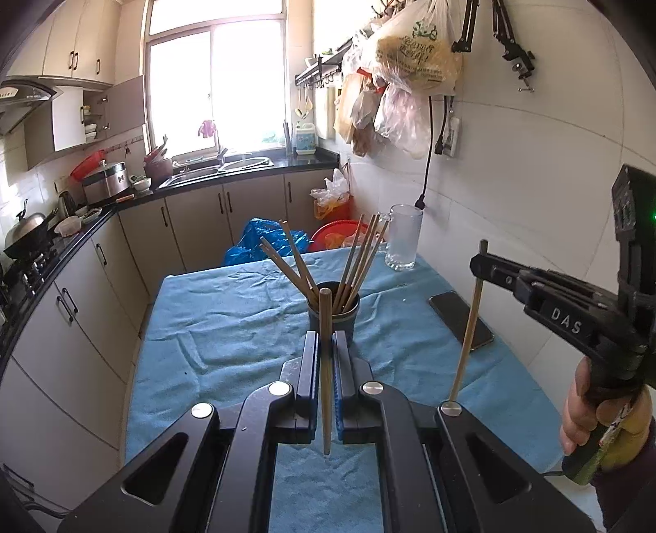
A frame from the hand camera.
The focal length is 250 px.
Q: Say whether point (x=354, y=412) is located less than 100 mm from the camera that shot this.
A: yes
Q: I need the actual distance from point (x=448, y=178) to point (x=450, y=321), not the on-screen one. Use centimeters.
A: roughly 44.3 cm
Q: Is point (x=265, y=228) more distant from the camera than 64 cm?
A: yes
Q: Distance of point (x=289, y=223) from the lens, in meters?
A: roughly 1.578 m
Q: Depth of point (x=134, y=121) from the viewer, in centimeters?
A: roughly 123.6 cm
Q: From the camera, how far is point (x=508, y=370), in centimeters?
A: roughly 35.5 cm
